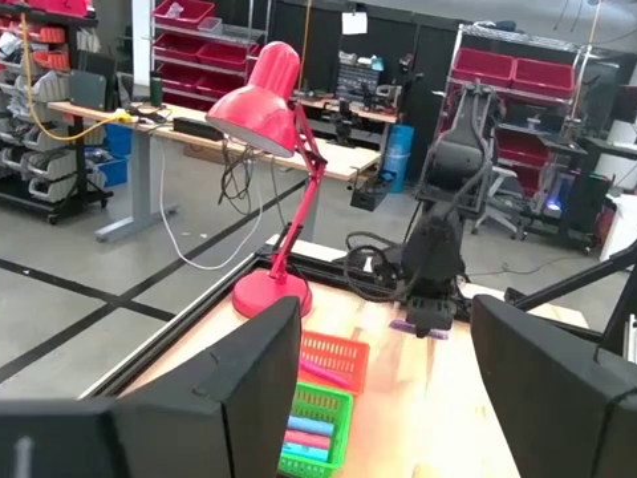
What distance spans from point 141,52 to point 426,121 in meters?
2.764

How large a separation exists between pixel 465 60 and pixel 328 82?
1.478m

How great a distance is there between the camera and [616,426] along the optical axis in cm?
5.4

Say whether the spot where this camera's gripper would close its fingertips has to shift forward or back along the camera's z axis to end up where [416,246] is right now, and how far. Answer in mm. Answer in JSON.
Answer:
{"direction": "forward", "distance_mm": 371}

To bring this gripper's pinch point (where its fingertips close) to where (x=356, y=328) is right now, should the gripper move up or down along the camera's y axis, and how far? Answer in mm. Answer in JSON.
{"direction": "down", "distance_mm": 143}

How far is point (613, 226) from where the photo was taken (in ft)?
10.914

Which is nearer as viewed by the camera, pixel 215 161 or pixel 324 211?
pixel 324 211

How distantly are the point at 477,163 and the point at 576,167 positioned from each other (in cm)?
366.4

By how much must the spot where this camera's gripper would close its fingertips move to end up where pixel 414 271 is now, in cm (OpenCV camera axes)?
(9.5, 1.8, 39.1)

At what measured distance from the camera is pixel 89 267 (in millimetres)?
2487

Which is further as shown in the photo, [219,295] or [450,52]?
[450,52]

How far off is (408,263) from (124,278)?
7.438ft

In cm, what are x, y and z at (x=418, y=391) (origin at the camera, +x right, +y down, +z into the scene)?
(15.4, 23.2, 64.4)

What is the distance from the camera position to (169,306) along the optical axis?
7.365 feet

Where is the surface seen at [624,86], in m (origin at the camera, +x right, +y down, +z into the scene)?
(2.564, -1.277, 3.393)

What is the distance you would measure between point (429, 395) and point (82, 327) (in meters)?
1.850

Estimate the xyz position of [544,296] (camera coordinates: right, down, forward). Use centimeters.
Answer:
(42.8, 10.9, 77.8)

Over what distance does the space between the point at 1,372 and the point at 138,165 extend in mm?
1567

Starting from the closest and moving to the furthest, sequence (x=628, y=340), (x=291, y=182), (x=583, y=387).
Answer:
1. (x=583, y=387)
2. (x=628, y=340)
3. (x=291, y=182)

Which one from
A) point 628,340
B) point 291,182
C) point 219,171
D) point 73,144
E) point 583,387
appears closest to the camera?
point 583,387

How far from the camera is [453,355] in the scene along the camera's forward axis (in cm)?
73.9

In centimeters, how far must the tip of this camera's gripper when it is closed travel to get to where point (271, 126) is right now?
46.2

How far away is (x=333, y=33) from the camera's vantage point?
4.638 meters

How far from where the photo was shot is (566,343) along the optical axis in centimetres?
7.3

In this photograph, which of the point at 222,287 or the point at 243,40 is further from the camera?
the point at 243,40

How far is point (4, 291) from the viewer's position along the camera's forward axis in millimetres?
2197

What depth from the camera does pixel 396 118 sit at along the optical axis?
13.356 feet
